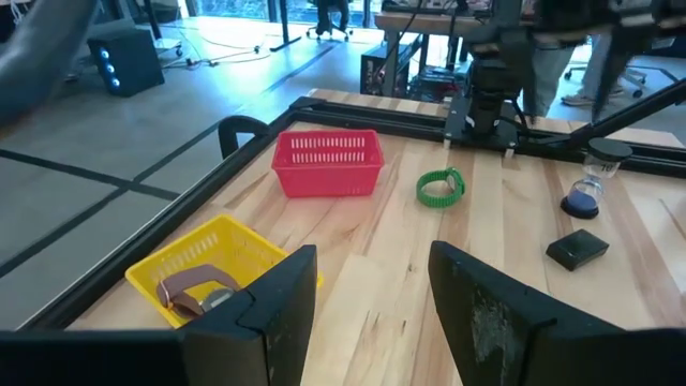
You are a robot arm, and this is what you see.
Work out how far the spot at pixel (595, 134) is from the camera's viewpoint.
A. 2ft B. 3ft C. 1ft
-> A
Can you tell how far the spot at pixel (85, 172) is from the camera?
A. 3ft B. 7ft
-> B
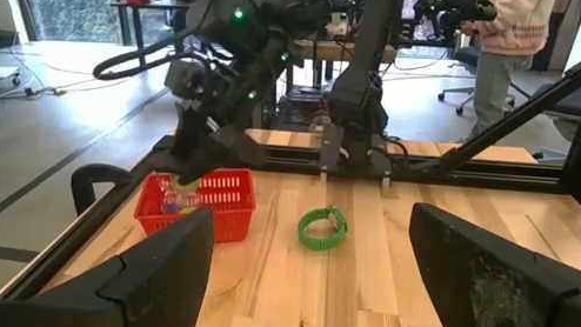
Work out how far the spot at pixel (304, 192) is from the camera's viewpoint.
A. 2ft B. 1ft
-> A
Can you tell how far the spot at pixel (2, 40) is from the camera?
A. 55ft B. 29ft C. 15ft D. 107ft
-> C
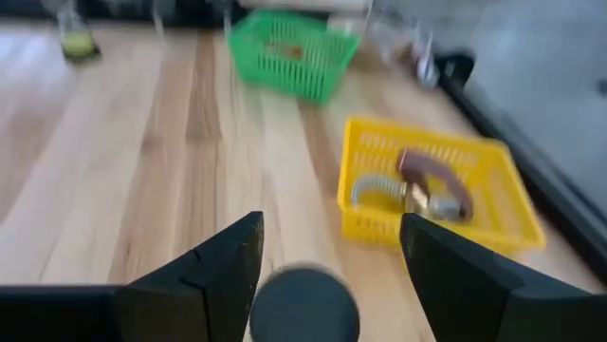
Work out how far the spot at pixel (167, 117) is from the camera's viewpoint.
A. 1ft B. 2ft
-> A
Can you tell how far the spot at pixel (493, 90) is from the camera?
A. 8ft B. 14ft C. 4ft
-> A
